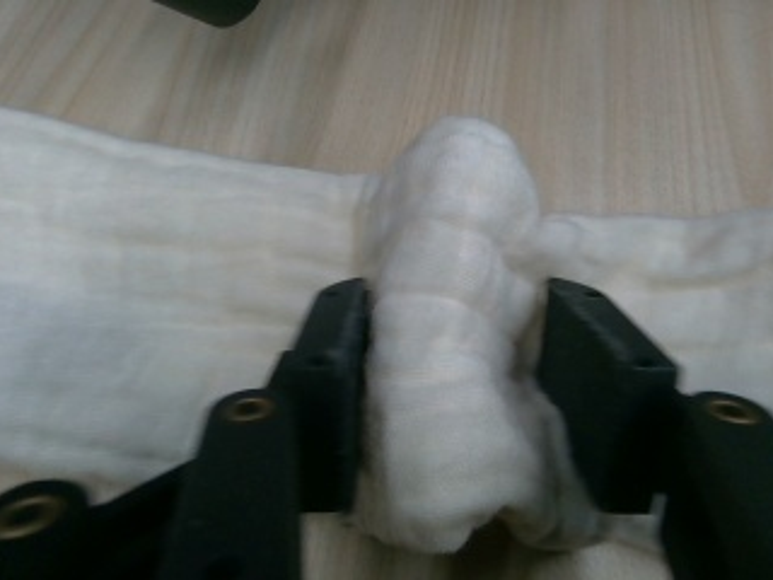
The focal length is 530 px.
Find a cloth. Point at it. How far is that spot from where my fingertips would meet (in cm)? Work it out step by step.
Where the fingertips would meet: at (455, 325), depth ≈ 11.4 cm
Cloth: at (117, 264), depth ≈ 9.8 cm
Forward = object depth - fingertip depth = 9.8 - 11.4 = -1.6 cm
Right of the fingertips ≈ -6.5 cm
Down from the fingertips ≈ -1.2 cm
Total distance = √(forward² + right² + down²) = √((-1.6)² + (-6.5)² + (-1.2)²) = 6.8 cm
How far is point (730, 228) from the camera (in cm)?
10.4
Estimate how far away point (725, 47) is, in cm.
15.5
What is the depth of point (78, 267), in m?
0.098
